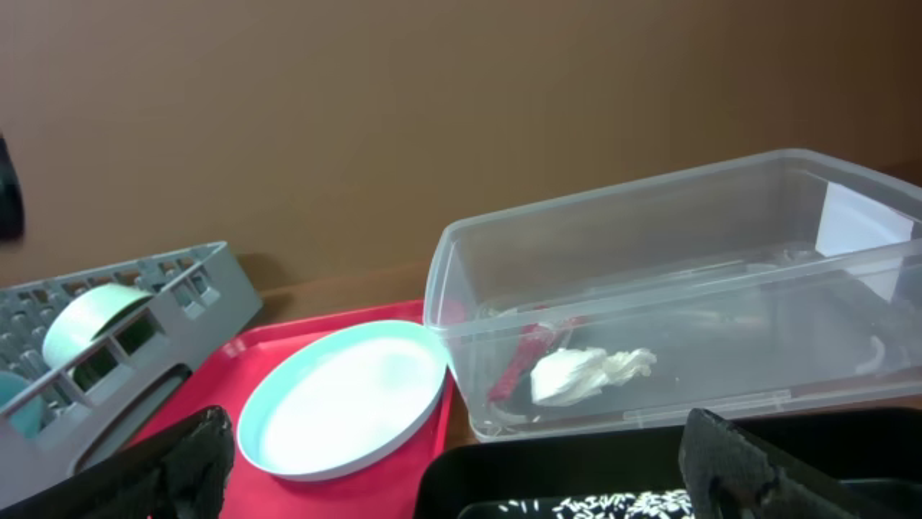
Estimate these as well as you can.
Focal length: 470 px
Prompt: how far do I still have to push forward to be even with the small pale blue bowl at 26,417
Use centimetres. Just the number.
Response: 21

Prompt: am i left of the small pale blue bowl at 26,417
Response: No.

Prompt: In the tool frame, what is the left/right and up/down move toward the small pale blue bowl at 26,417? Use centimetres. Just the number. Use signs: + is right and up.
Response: (-34, -20)

